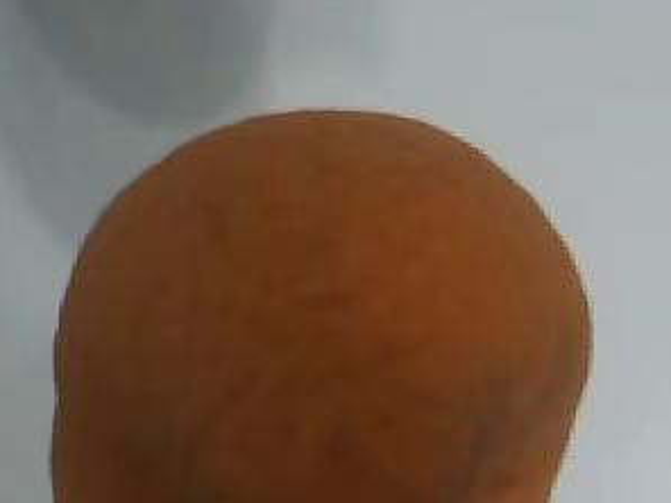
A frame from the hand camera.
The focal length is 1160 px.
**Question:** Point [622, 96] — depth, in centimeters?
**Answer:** approximately 29.0 cm

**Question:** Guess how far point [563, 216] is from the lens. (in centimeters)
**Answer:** approximately 29.3 cm

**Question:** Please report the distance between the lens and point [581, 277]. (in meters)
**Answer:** approximately 0.295 m

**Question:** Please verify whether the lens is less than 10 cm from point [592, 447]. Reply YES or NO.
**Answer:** NO

